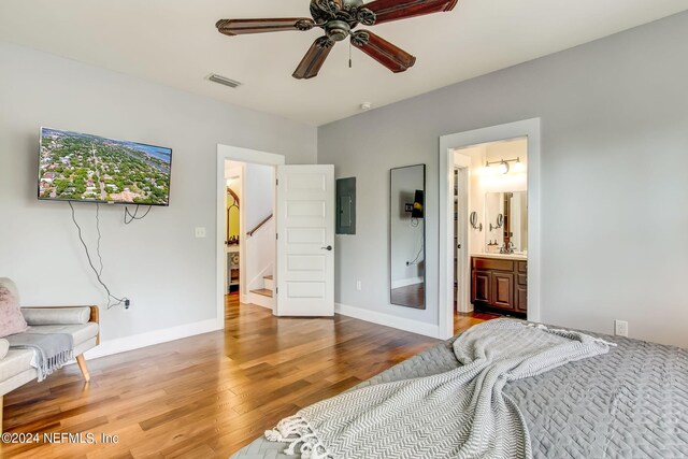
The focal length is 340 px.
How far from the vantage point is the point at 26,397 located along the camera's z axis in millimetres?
2385

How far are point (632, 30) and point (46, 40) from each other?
14.9 ft

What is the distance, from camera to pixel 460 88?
11.5ft

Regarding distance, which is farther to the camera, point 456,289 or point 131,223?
point 456,289

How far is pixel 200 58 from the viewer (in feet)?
9.81

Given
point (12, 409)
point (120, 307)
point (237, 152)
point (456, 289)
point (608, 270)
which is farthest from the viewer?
point (456, 289)

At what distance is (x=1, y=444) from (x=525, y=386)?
2708mm

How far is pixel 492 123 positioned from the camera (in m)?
3.28

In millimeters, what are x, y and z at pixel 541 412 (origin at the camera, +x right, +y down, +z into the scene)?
(633, 586, 1092)

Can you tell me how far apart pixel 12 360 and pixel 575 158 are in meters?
4.10

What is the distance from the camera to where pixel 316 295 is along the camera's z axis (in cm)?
459

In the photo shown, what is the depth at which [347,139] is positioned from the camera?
4668 millimetres

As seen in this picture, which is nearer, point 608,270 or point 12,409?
point 12,409

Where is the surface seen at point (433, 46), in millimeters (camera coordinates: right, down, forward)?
(730, -1487, 2770)

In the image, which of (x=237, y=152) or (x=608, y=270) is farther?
(x=237, y=152)

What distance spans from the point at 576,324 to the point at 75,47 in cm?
473

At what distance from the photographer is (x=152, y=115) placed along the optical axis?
3.48 metres

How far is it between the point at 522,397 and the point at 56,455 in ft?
7.58

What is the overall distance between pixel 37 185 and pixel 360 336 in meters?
3.27

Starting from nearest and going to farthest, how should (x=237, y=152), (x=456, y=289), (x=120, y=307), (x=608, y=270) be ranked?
(x=608, y=270), (x=120, y=307), (x=237, y=152), (x=456, y=289)

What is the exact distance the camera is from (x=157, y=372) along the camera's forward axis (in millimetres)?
2814

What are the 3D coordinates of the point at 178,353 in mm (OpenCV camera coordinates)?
(-1571, 1177, 3240)

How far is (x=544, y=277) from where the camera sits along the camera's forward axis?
2959 millimetres
